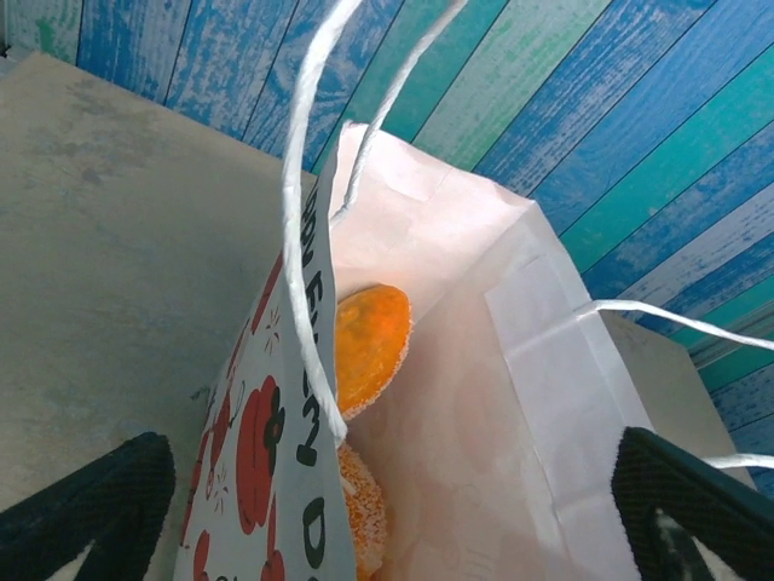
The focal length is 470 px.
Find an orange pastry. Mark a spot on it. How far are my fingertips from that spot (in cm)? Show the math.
Where the fingertips would meet: at (392, 455), depth: about 9.5 cm
Orange pastry: at (371, 317), depth: about 27.2 cm
Ahead = object depth - fingertip depth = 27.2 - 9.5 = 17.7 cm
Right of the fingertips: about -1.1 cm
Down from the fingertips: about -1.8 cm
Straight-line distance = sqrt(ahead^2 + right^2 + down^2) = sqrt(17.7^2 + (-1.1)^2 + (-1.8)^2) = 17.8 cm
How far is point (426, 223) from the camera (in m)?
0.251
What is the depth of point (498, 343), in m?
0.249
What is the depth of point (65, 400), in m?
0.319
